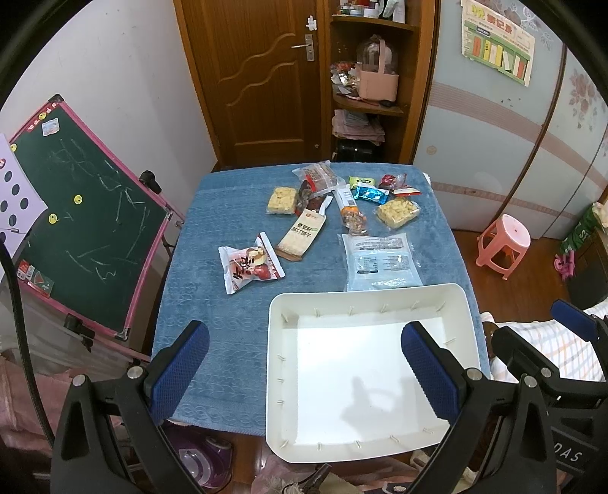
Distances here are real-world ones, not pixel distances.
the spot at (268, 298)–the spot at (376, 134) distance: 1097 millimeters
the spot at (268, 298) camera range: 426 millimeters
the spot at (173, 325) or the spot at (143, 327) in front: the spot at (173, 325)
